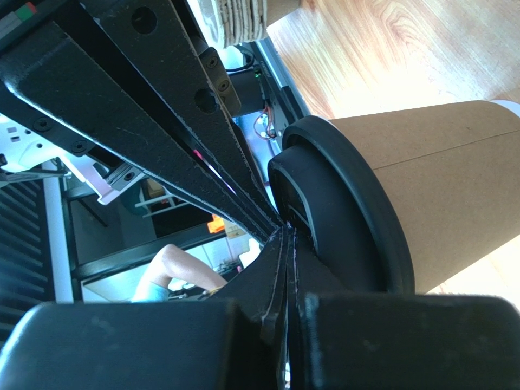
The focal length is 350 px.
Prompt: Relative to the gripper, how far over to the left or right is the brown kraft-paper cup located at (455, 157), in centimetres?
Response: 6.0 centimetres right, more or less.

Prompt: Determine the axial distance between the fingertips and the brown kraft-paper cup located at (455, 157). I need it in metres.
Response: Something like 0.008 metres.

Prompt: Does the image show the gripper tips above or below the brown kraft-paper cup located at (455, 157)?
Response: In the image, the gripper tips are below the brown kraft-paper cup located at (455, 157).

